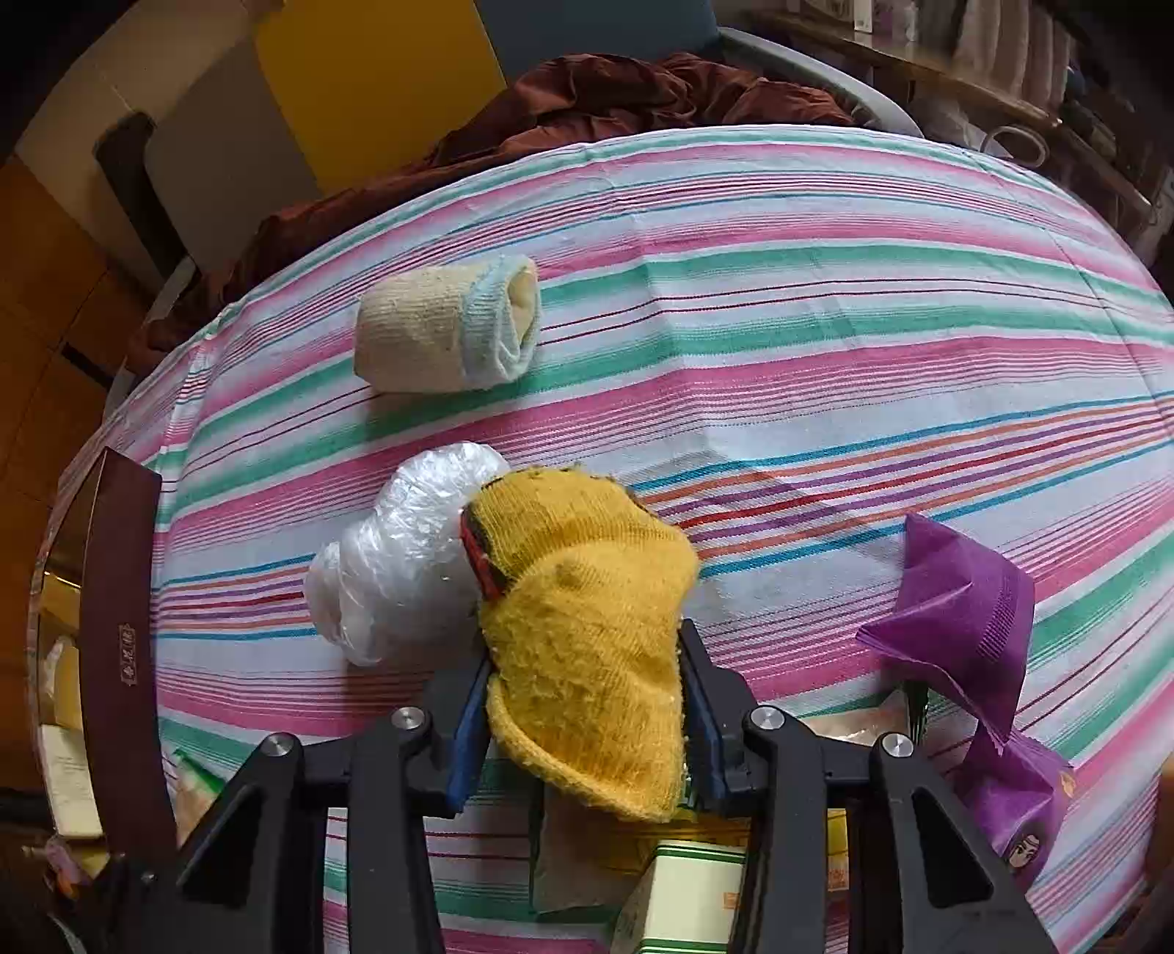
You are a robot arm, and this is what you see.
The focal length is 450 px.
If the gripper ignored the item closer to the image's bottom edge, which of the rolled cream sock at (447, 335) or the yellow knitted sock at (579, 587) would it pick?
The rolled cream sock
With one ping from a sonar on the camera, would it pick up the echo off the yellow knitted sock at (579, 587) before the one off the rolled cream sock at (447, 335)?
Yes
